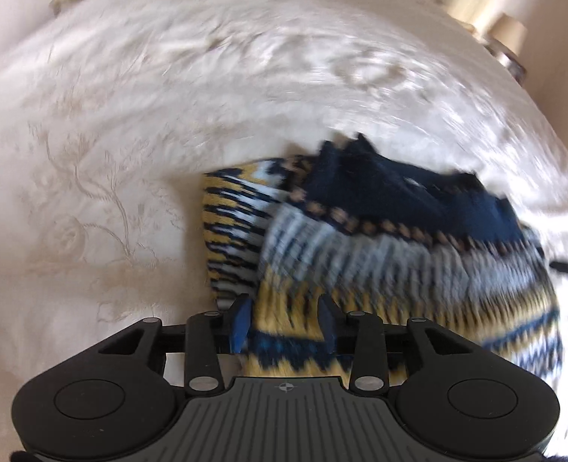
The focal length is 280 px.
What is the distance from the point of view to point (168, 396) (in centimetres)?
5.3

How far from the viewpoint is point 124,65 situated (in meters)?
0.285

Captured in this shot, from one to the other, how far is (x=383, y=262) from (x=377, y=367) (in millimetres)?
151

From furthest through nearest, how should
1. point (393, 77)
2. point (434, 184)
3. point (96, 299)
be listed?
point (393, 77) → point (434, 184) → point (96, 299)

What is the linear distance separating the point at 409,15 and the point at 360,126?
0.954 meters

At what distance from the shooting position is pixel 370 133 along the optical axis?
309 millimetres

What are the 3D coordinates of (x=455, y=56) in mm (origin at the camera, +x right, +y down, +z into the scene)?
(583, -603, 691)

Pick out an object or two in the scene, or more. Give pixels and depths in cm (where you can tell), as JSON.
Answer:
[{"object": "white bedspread", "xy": [101, 174], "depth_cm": 20.3}, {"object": "lamp", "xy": [506, 35]}, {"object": "small knitted sweater", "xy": [383, 249], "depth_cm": 21.2}]

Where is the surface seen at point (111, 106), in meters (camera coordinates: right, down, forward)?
(-0.187, -0.137, 0.243)

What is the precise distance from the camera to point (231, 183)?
8.22 inches

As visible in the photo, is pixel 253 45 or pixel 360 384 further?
pixel 253 45

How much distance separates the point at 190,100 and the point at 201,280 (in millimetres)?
198

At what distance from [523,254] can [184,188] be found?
15.81 inches

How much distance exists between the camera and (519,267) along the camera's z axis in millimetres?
254

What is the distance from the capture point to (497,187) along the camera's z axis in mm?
340

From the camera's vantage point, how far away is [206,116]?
261 mm

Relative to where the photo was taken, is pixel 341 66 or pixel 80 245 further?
pixel 341 66

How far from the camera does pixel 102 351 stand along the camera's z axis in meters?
0.068
